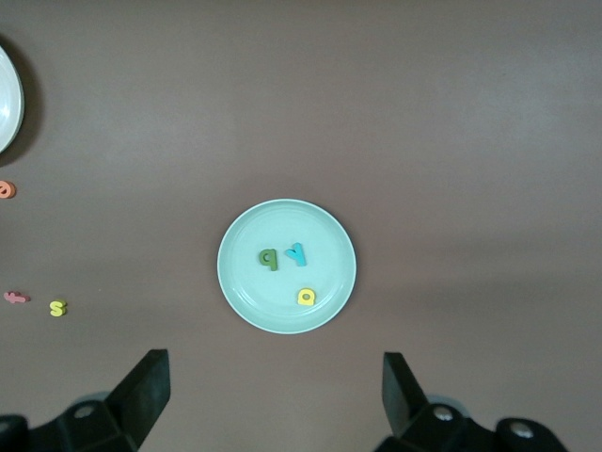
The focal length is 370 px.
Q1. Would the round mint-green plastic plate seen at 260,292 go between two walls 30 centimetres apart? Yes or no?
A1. yes

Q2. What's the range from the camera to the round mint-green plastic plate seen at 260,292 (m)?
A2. ~0.550 metres

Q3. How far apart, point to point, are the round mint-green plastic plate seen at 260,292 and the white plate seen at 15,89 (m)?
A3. ~0.445 metres

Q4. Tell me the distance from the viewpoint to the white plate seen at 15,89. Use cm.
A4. ~50.1 centimetres

